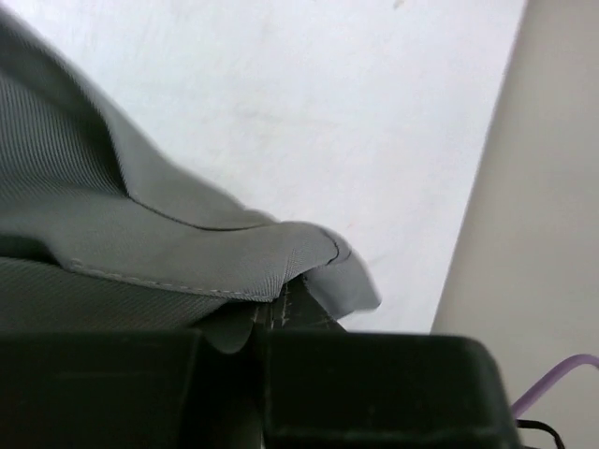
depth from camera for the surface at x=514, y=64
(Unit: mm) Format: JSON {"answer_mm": 567}
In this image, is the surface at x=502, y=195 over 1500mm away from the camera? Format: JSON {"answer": false}
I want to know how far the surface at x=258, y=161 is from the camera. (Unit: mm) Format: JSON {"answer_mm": 211}
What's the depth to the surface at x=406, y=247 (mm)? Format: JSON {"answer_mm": 445}
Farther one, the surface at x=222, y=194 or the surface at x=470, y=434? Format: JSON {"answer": "surface at x=222, y=194"}
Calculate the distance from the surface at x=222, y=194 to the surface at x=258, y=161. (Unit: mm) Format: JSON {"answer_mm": 31}
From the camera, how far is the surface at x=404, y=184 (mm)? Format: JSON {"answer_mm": 380}
